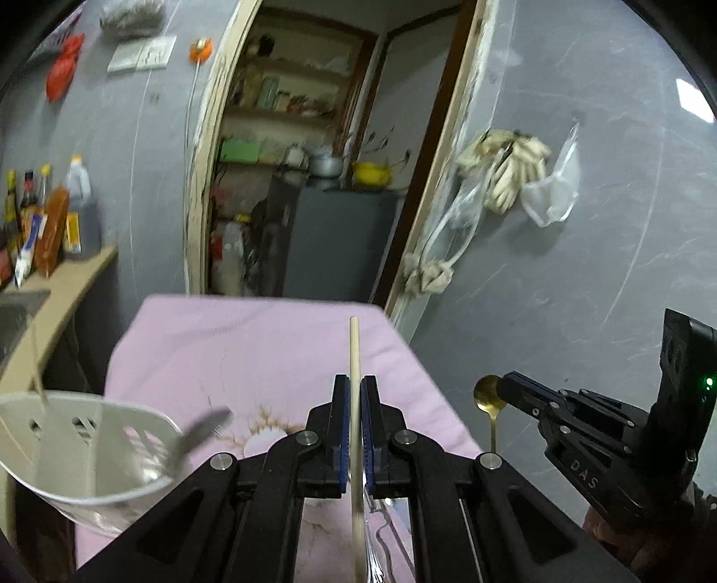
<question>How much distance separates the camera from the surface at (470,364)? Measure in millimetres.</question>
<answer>857</answer>
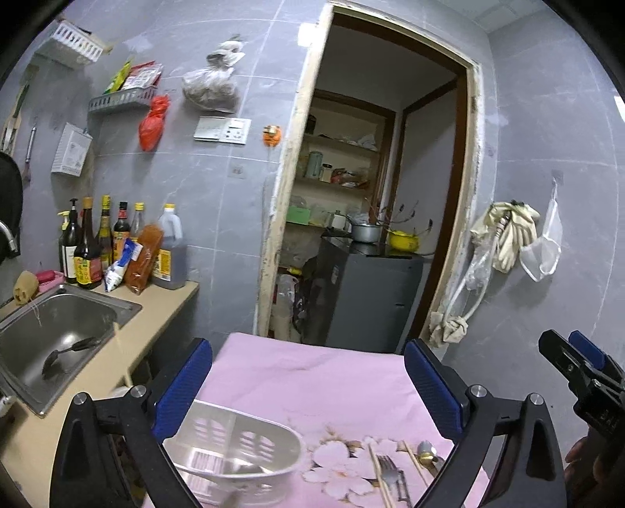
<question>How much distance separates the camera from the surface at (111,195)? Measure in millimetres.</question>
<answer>605</answer>
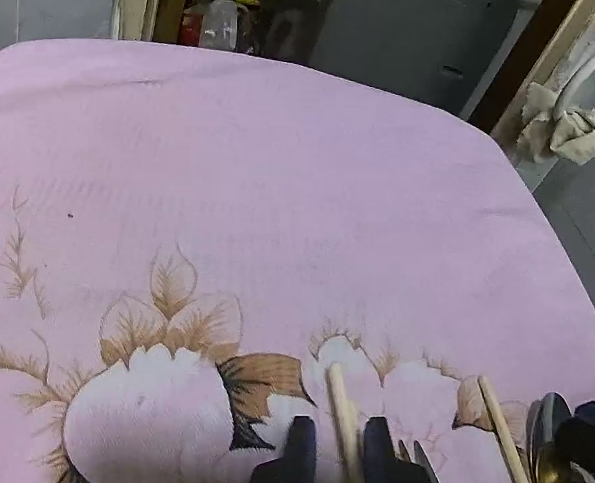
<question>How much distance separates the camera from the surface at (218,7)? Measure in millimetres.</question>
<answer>1314</answer>
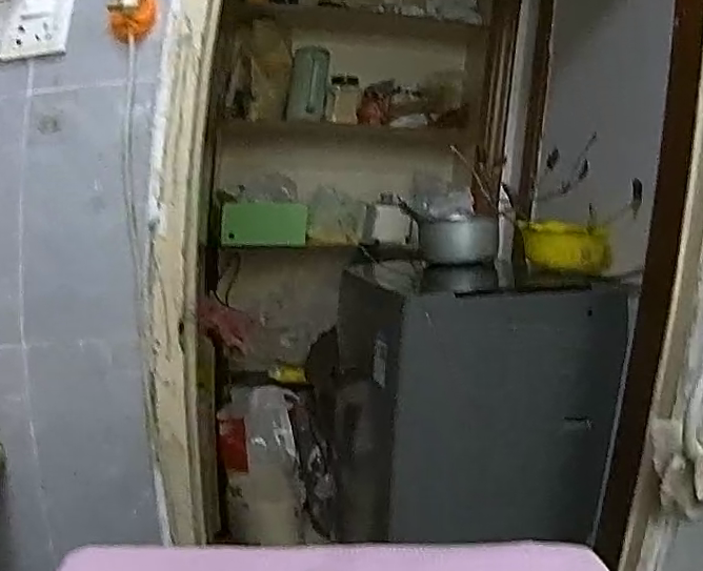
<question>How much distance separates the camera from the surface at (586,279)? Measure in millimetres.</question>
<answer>1305</answer>
